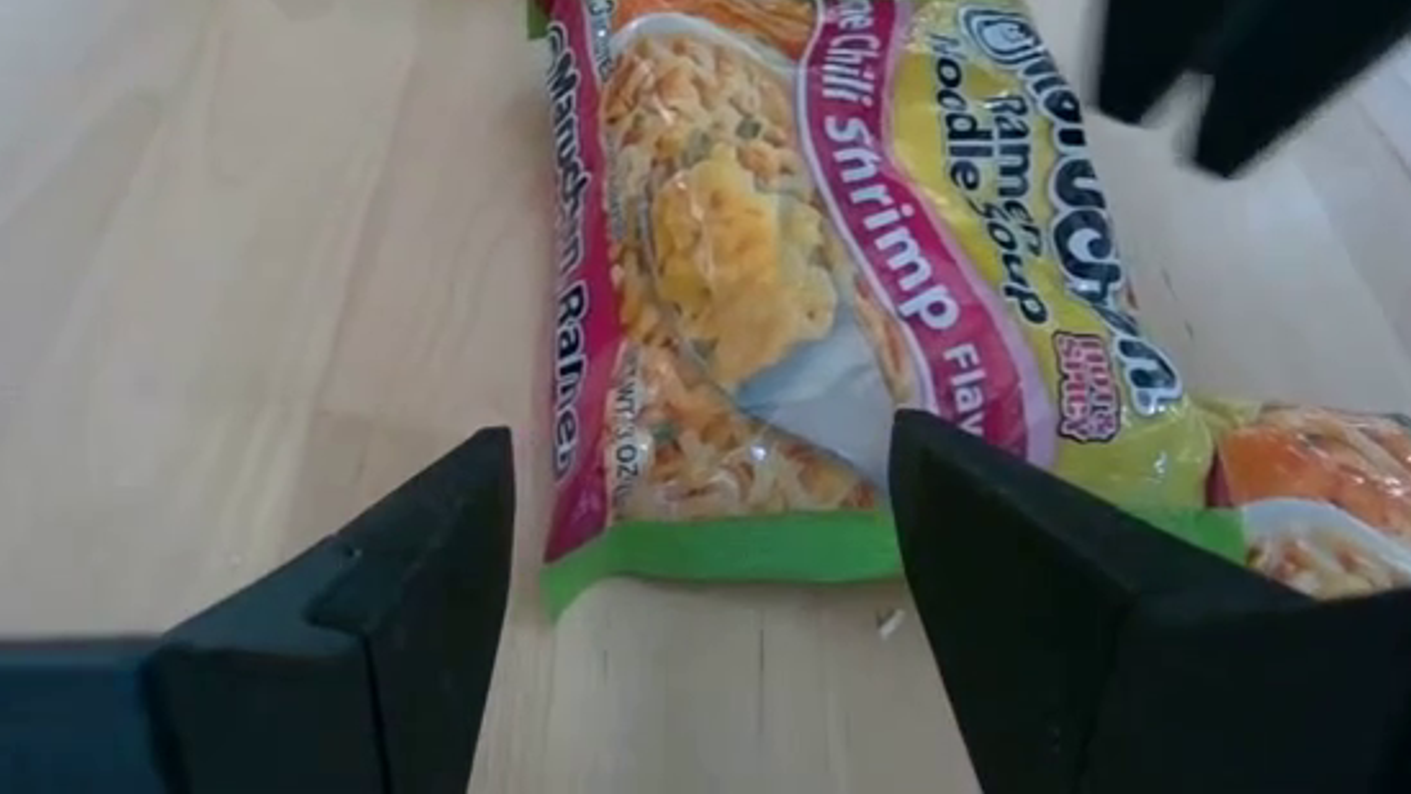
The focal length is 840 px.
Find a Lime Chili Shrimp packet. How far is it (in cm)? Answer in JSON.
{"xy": [839, 258], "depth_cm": 13.8}
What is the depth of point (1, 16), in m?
0.175
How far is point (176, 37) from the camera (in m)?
0.184
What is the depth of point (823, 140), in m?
0.151
